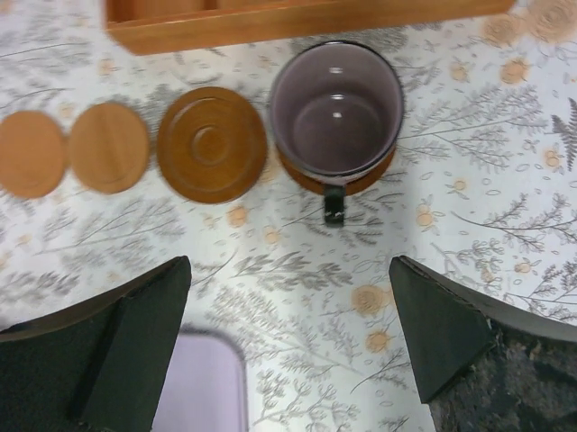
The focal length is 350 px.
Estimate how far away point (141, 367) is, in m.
0.10
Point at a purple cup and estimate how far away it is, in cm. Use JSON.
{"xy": [335, 109], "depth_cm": 31.0}
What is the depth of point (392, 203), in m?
0.32
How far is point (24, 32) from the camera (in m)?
0.36
